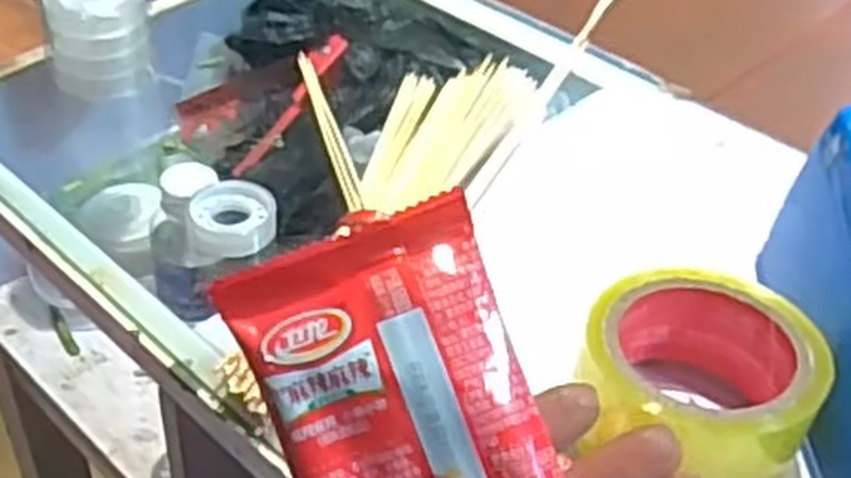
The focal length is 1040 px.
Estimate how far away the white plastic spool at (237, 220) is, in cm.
59.4
